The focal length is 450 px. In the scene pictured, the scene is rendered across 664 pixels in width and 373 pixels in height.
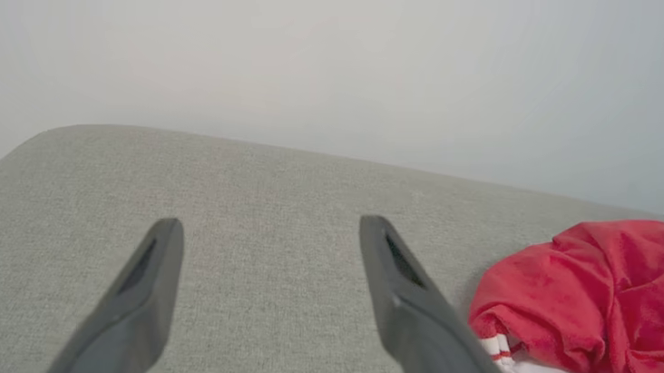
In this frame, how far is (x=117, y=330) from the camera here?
0.07 m

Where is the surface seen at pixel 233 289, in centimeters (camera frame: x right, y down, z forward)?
(-6.9, 7.3, 31.3)

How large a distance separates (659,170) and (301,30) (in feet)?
2.10

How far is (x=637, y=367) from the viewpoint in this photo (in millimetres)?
276

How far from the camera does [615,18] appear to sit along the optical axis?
621 millimetres

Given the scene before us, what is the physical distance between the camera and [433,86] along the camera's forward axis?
652 millimetres

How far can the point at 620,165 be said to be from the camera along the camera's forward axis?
77.3 centimetres

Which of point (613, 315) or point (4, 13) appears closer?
point (613, 315)

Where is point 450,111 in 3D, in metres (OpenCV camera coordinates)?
(0.173, -0.112, 0.678)

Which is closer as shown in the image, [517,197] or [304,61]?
[517,197]

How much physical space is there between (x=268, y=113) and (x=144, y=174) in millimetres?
280

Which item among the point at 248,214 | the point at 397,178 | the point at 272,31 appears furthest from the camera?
the point at 272,31

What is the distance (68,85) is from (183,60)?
0.18m

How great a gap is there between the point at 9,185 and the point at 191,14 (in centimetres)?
31.4

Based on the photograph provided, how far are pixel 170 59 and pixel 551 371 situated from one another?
0.54m

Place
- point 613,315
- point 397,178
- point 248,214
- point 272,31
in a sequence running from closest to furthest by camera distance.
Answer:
1. point 613,315
2. point 248,214
3. point 397,178
4. point 272,31

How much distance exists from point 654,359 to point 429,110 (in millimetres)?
445

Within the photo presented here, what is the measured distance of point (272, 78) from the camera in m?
0.62

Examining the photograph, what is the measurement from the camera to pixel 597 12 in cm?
61.3

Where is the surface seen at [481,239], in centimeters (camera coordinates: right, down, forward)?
(13.0, 4.6, 41.6)

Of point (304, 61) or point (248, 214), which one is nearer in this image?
point (248, 214)

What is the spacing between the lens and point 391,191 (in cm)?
45.2

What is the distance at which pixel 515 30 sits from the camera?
24.22 inches
